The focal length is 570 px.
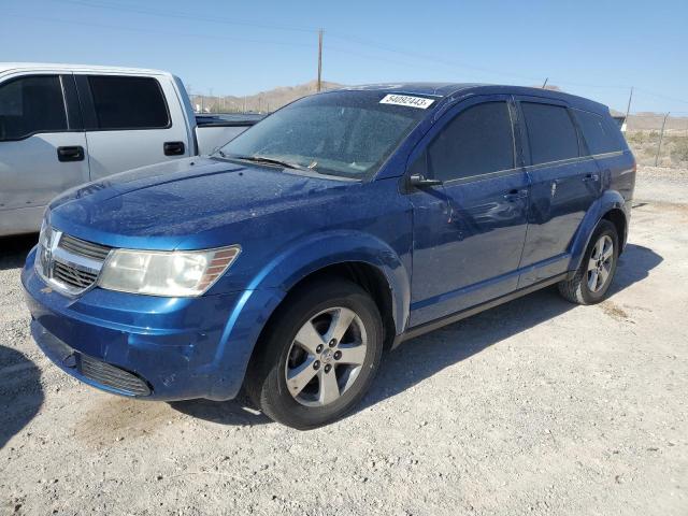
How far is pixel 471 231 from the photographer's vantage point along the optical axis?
3.51 m

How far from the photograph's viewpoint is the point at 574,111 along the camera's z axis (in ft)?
15.5

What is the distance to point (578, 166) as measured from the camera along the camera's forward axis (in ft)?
14.8

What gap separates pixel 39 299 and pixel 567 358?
11.0 feet

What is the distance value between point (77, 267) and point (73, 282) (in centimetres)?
9

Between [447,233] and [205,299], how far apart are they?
156 cm

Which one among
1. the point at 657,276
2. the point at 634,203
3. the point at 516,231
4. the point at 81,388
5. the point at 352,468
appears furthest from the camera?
the point at 634,203

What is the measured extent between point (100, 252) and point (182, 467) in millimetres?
1063

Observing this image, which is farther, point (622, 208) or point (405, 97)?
point (622, 208)

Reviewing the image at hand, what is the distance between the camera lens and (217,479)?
258 cm

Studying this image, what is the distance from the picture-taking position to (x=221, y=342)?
2477 millimetres

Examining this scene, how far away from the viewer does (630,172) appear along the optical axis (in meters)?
5.22

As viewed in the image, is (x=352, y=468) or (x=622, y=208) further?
(x=622, y=208)

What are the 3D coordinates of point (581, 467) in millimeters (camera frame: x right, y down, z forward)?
(1167, 1030, 2799)

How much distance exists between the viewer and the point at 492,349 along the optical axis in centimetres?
408

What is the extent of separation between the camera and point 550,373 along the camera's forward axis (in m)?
3.77

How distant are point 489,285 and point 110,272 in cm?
240

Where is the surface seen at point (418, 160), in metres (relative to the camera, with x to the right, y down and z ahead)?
(0.43, -0.56, 3.27)

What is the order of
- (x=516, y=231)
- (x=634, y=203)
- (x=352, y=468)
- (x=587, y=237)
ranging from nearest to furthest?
(x=352, y=468)
(x=516, y=231)
(x=587, y=237)
(x=634, y=203)

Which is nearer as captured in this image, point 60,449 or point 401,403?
point 60,449

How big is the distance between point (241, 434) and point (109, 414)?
0.74 metres

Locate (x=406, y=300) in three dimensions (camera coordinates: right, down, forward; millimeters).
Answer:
(357, 241, 3223)

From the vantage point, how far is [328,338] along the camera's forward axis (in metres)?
2.91
